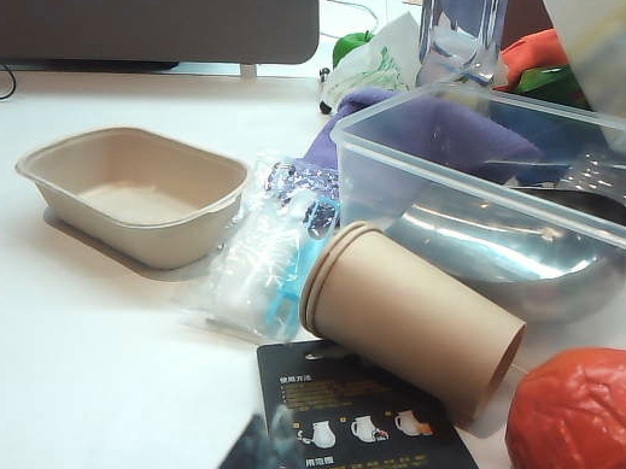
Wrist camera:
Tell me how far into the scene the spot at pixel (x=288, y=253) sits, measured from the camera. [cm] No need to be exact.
It's 35 centimeters away.
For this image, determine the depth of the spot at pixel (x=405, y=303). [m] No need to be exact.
That's 0.27 meters.
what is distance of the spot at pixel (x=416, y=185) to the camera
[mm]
301 millimeters from the camera.
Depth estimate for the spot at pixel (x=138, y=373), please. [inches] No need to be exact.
Maybe 12 inches.
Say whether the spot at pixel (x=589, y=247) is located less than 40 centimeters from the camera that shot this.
Yep.
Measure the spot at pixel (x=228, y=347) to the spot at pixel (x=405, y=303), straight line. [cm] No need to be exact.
I get 12 centimeters.
